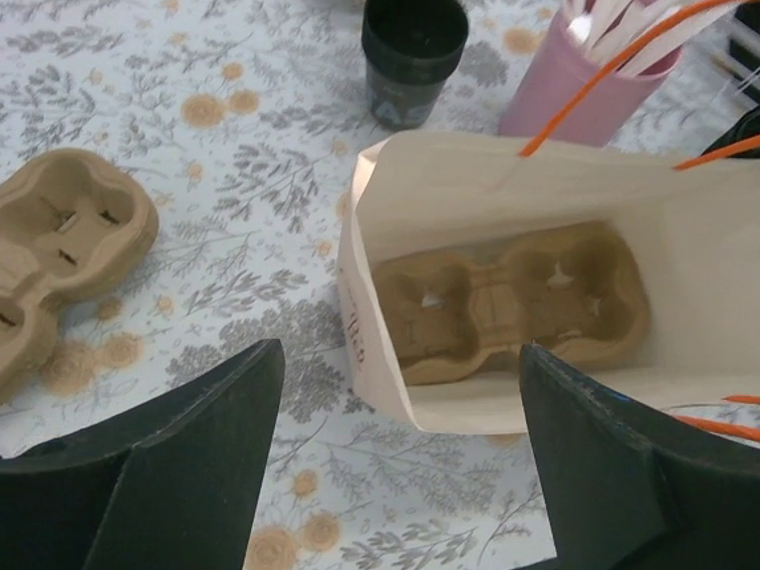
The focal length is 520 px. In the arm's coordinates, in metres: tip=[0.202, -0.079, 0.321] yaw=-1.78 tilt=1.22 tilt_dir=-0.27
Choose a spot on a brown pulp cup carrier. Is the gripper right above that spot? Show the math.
Brown pulp cup carrier: at (73, 222)
Going straight down, the gripper lands at: (340, 433)
Gap right in the image ~ -0.228 m
Gap up in the image ~ 0.160 m
Image right, in the arm's axes = (cos(yaw), sin(yaw)) = (cos(-1.78), sin(-1.78)) = (-0.208, -0.978)
Image up, in the arm's axes = (-sin(yaw), cos(yaw)) = (0.978, -0.208)
Move = gap right * image right + gap up * image up = -0.228 * (-0.208, -0.978) + 0.160 * (0.978, -0.208) = (0.204, 0.190) m
New position = tip + move = (0.202, -0.079) + (0.204, 0.190) = (0.406, 0.111) m
Length of the move = sqrt(0.204**2 + 0.190**2) = 0.279 m
Lined up (within 0.02 m)? 0.279 >= 0.02, so no
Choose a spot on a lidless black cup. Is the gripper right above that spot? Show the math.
Lidless black cup: at (416, 23)
Going straight down, the gripper lands at: (340, 433)
Gap right in the image ~ 0.047 m
Gap up in the image ~ 0.355 m
Image right, in the arm's axes = (cos(yaw), sin(yaw)) = (cos(-1.78), sin(-1.78)) = (-0.208, -0.978)
Image up, in the arm's axes = (-sin(yaw), cos(yaw)) = (0.978, -0.208)
Move = gap right * image right + gap up * image up = 0.047 * (-0.208, -0.978) + 0.355 * (0.978, -0.208) = (0.337, -0.120) m
New position = tip + move = (0.202, -0.079) + (0.337, -0.120) = (0.539, -0.199) m
Length of the move = sqrt(0.337**2 + (-0.120)**2) = 0.358 m
Lined up (within 0.02 m)? 0.358 >= 0.02, so no
